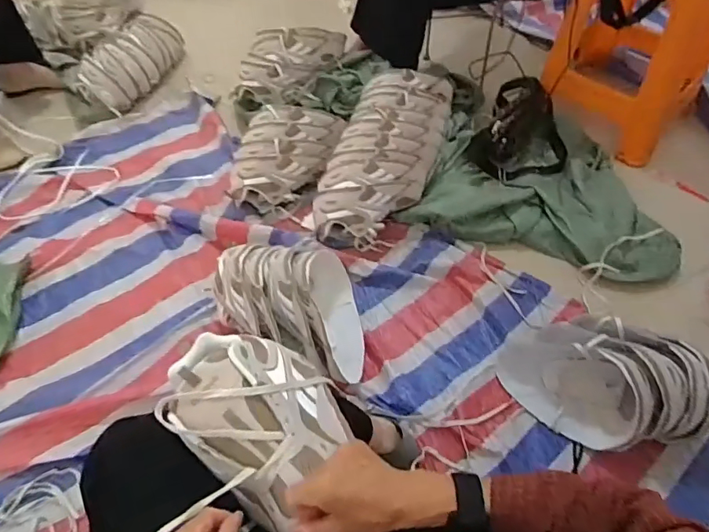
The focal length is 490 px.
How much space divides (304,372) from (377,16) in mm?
1085

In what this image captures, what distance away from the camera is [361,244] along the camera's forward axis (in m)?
1.099

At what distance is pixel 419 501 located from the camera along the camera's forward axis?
1.373 feet

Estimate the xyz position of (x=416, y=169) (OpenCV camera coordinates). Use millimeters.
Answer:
(149, -227, 1154)

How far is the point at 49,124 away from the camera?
53.37 inches

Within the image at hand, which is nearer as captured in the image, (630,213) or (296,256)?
(296,256)

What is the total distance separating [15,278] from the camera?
3.517 feet

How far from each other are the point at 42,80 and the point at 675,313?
5.646 ft

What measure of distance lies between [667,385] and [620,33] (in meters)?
1.045

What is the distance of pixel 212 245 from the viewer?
3.746 ft

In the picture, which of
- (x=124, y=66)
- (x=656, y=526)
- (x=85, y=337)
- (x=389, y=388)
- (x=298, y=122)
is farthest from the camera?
(x=124, y=66)

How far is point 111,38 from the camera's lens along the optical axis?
4.745ft

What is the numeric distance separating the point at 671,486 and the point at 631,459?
6.8 cm

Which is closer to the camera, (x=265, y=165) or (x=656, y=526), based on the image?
(x=656, y=526)

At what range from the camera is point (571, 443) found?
830 millimetres

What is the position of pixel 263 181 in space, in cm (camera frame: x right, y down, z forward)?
(-19.8, -18.6, 111.0)

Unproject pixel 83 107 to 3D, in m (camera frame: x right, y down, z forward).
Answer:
(-0.740, -0.436, 1.430)

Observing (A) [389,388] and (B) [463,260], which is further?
(B) [463,260]

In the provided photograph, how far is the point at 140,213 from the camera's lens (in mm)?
1224

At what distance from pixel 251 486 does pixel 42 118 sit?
4.115 ft

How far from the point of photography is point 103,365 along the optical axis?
997 mm

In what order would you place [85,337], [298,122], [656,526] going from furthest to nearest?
[298,122] > [85,337] > [656,526]

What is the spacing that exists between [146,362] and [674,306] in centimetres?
104.1
